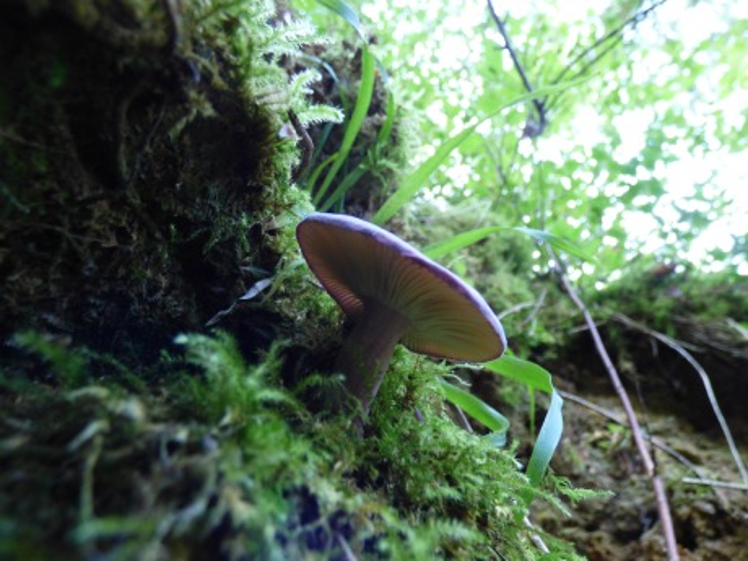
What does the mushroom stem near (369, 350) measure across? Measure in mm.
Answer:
approximately 11 millimetres
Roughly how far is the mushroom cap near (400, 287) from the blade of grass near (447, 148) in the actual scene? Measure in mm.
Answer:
approximately 53 millimetres
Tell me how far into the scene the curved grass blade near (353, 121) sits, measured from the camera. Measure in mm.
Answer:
approximately 175 millimetres
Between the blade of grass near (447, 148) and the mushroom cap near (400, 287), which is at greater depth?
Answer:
the blade of grass
